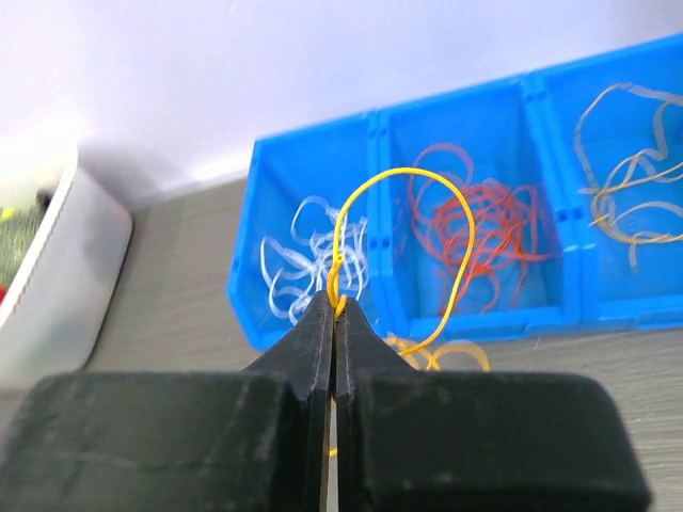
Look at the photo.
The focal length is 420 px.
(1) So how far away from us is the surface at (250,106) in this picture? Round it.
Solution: 58 cm
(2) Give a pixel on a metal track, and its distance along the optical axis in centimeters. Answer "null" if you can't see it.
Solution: null
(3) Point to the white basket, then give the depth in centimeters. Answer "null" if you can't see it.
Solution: (53,289), 50 cm
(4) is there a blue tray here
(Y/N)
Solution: Y
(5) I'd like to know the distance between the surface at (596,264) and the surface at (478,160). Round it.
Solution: 22 cm
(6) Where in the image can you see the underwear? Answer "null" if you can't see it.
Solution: null
